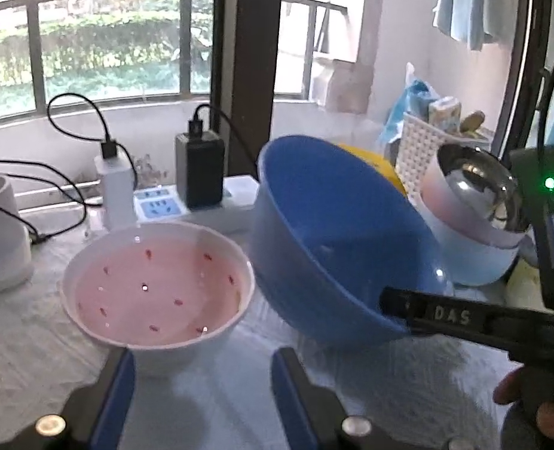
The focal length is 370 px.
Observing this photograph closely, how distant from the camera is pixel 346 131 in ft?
7.37

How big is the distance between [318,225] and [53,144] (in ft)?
5.13

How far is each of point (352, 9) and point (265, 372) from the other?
88.33 inches

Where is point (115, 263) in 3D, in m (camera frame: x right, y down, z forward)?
(-0.114, 0.026, 0.241)

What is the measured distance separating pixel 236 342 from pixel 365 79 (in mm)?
2191

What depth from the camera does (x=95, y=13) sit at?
115.1 cm

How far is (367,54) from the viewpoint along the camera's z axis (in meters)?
2.03

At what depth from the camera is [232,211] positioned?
1.161 ft

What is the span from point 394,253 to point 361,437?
0.23 metres

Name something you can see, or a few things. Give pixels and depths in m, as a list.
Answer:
- pink-lined white bowl (158,293): 0.259 m

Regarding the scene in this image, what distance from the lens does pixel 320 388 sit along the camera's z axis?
9.4 cm

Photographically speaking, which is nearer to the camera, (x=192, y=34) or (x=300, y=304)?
(x=300, y=304)

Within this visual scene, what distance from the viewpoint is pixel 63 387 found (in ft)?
0.60

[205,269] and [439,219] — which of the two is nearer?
[205,269]

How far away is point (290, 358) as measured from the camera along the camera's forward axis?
10.8 centimetres

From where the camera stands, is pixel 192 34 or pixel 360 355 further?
pixel 192 34

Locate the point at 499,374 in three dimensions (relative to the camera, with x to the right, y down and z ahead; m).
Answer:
(0.193, 0.112, 0.245)

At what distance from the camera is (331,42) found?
6.919ft
